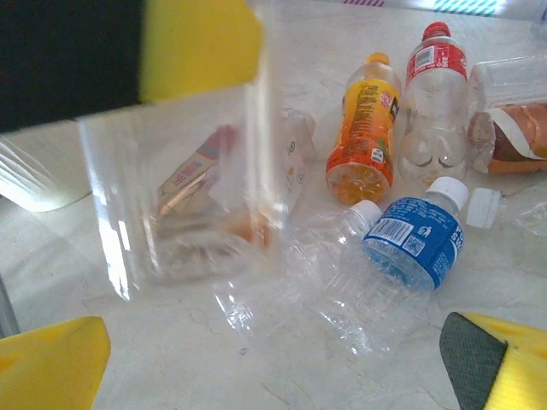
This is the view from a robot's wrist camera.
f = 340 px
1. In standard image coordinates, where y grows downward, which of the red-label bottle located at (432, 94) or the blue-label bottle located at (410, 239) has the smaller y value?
The red-label bottle
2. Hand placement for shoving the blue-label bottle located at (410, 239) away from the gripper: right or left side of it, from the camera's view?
Left
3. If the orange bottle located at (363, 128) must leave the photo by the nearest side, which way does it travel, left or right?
Right
